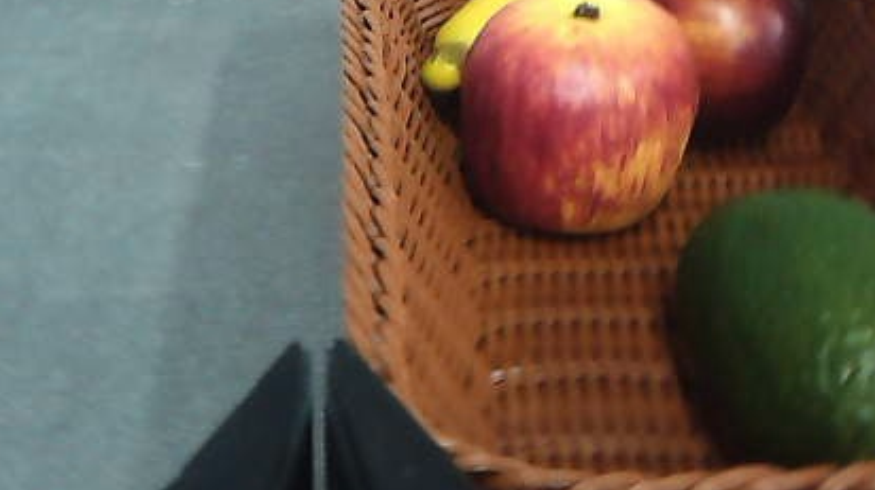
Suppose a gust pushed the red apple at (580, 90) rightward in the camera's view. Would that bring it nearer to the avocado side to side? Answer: Yes
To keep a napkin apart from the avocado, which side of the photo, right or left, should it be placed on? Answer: Left
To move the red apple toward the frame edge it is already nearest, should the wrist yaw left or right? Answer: Left
